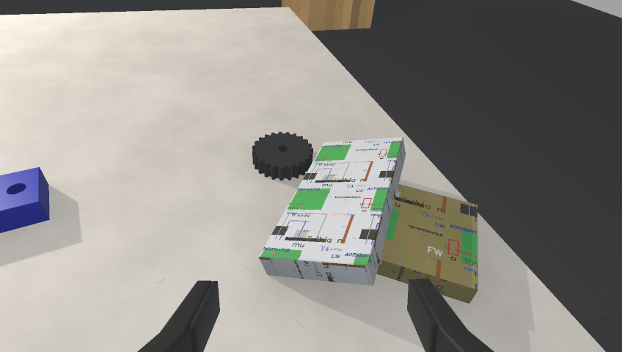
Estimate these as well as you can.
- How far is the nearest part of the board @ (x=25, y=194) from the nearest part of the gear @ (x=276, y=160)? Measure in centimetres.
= 15.6
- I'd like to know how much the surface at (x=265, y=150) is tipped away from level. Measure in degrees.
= 0
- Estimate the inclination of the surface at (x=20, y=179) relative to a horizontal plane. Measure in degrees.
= 0
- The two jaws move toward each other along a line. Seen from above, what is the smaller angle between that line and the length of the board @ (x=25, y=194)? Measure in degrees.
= 28
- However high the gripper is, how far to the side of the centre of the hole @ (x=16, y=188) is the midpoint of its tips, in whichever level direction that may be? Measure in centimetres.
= 24.0
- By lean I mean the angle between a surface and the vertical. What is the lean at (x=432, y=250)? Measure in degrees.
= 90
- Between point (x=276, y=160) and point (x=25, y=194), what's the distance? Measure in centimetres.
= 18.2
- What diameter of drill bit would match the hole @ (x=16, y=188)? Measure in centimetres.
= 1.2
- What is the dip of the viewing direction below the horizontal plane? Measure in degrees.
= 40
